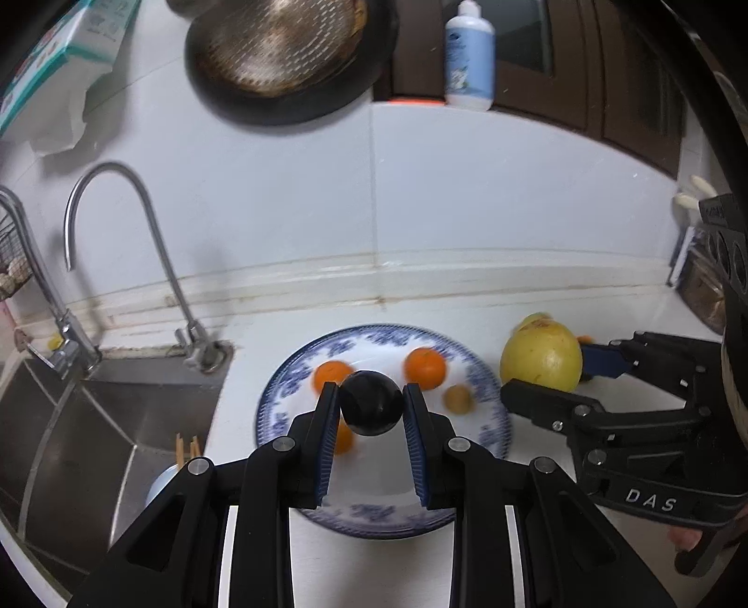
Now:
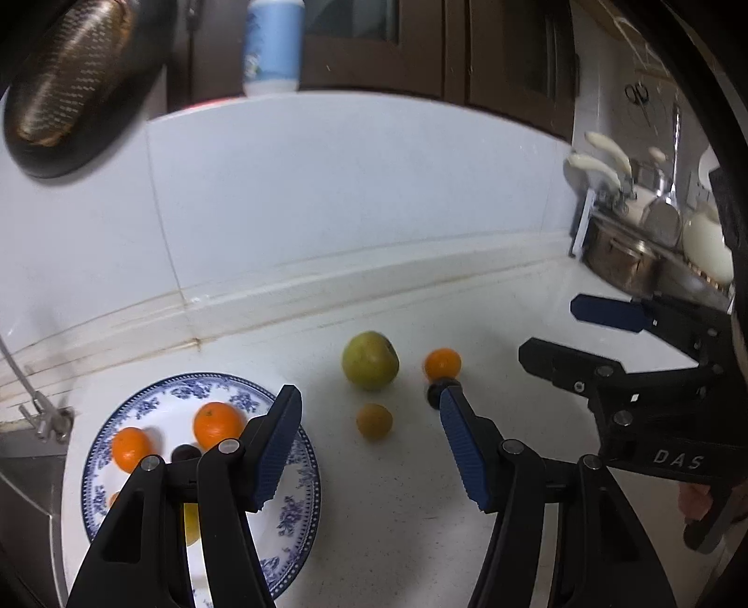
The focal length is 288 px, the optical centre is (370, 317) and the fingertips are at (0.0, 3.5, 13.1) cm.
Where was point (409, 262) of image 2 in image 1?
[555, 266]
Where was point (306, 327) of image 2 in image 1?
[477, 304]
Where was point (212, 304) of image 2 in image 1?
[404, 270]
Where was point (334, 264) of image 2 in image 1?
[502, 257]
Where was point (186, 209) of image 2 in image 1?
[398, 187]
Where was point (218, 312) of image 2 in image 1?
[406, 278]
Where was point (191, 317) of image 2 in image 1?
[380, 278]
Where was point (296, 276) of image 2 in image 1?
[474, 261]
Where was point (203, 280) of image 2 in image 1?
[398, 249]
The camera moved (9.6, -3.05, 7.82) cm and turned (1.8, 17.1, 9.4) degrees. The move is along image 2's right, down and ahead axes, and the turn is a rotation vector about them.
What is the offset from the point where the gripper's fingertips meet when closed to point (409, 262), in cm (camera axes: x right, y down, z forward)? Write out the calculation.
Match in image 1: (555, 266)
Lens distortion: too large to triangulate
Estimated depth: about 35.8 cm
Right of the camera: about 4.9 cm
Down from the camera: about -7.1 cm
From the fingertips = (right, down, depth) - fingertips = (4.9, -7.1, 35.8) - (0.0, 3.5, 13.1) = (4.9, -10.6, 22.7) cm
Would closing now pinch that exact spot? no
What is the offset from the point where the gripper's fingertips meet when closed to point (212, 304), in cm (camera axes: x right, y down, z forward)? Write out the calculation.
Match in image 1: (404, 270)
Lens distortion: too large to triangulate
Estimated depth: about 27.8 cm
Right of the camera: about -17.1 cm
Down from the camera: about -1.4 cm
From the fingertips = (right, down, depth) - fingertips = (-17.1, -1.4, 27.8) - (0.0, 3.5, 13.1) = (-17.1, -4.9, 14.7) cm
Would closing now pinch that exact spot? no
